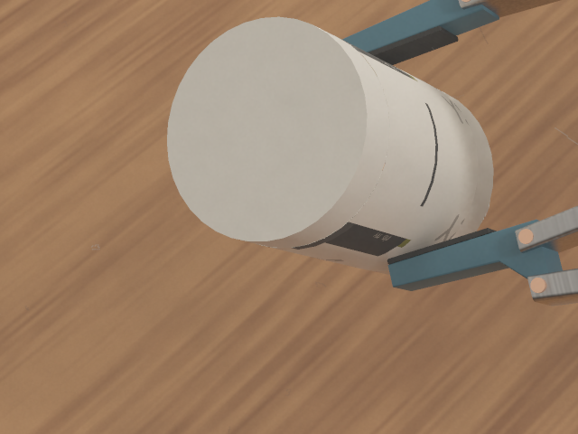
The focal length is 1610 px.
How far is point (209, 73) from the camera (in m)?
0.46
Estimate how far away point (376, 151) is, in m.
0.44
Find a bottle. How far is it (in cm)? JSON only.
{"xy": [323, 148], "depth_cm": 44.3}
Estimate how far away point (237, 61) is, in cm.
45.9
